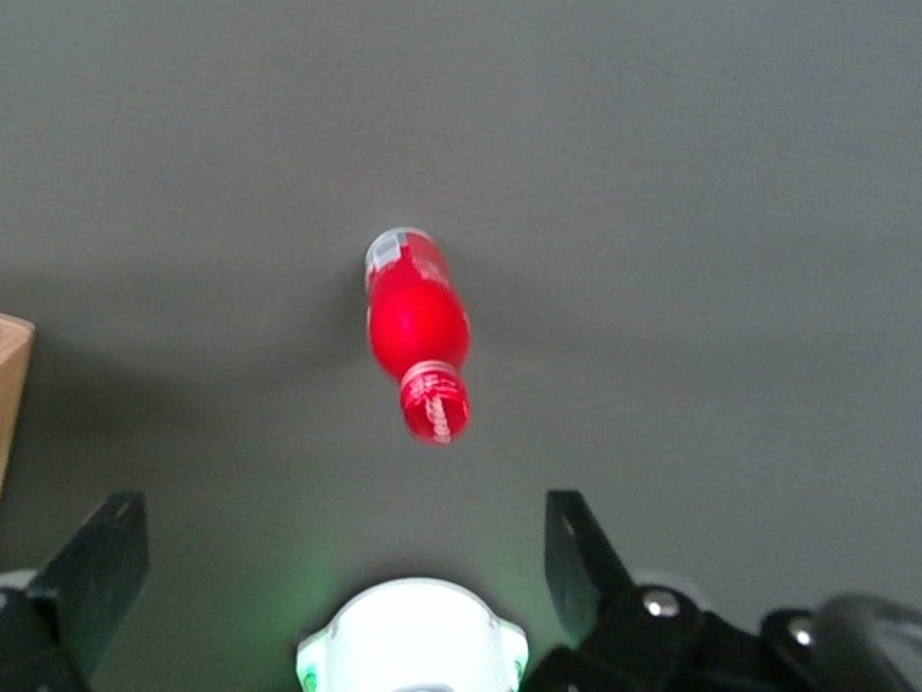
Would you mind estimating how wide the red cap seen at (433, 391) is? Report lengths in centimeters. 2.8 centimeters.
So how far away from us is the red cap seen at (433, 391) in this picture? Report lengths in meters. 0.288 meters.
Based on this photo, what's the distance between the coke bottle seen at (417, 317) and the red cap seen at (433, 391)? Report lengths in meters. 0.049 meters.
